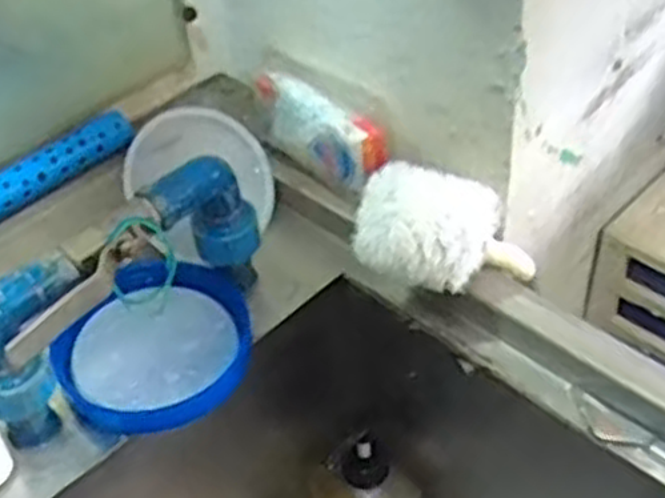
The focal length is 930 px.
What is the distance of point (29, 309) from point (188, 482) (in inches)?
16.79

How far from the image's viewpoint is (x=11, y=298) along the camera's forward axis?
0.493 meters

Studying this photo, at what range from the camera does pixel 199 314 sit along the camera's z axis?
608 millimetres

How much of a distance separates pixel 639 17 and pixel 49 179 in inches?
15.97

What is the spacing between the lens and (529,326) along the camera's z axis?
0.572 m

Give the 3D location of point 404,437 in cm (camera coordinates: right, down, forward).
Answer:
(6.0, 15.6, 76.8)

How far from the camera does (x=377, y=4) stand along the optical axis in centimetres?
57.2

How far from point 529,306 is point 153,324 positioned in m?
0.241

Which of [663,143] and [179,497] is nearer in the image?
[663,143]

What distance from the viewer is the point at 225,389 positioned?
0.572m

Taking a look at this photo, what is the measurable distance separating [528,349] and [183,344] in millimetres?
218

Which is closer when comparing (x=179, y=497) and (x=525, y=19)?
(x=525, y=19)

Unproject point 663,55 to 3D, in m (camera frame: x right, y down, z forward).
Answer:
(0.241, -0.141, 0.678)

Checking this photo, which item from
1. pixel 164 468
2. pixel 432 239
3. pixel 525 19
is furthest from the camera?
pixel 164 468

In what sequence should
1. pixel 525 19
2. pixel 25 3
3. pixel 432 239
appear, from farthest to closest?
pixel 25 3 > pixel 432 239 > pixel 525 19

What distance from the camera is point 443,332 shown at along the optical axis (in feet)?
1.976

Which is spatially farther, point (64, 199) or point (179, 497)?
point (179, 497)

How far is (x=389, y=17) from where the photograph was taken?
1.870ft

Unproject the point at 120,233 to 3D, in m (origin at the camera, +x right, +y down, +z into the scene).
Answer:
(-0.120, -0.009, 0.522)

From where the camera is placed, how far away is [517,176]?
58.4cm

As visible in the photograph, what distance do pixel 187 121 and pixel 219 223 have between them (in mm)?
97

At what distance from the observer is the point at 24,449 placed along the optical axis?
558 mm

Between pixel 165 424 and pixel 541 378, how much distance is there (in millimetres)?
231
